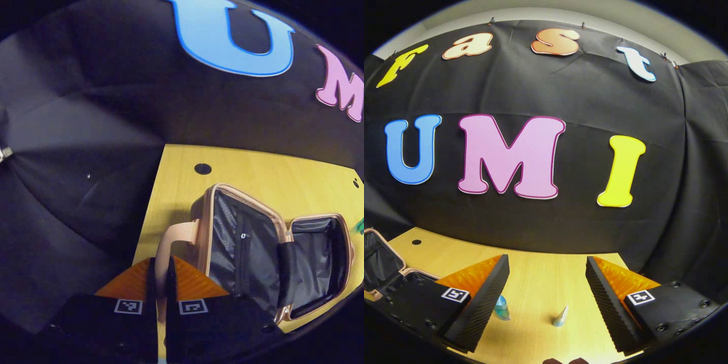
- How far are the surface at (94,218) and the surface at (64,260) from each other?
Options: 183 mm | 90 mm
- 183 mm
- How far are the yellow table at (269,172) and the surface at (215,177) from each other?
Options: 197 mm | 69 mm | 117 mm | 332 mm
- 197 mm
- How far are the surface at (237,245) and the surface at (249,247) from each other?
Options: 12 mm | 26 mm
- 26 mm
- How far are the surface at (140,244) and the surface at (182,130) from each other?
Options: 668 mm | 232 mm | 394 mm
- 394 mm
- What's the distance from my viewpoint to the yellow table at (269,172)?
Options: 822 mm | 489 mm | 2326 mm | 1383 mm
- 489 mm
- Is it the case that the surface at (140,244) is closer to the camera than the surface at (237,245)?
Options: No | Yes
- No
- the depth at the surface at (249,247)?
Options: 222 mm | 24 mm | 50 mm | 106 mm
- 222 mm
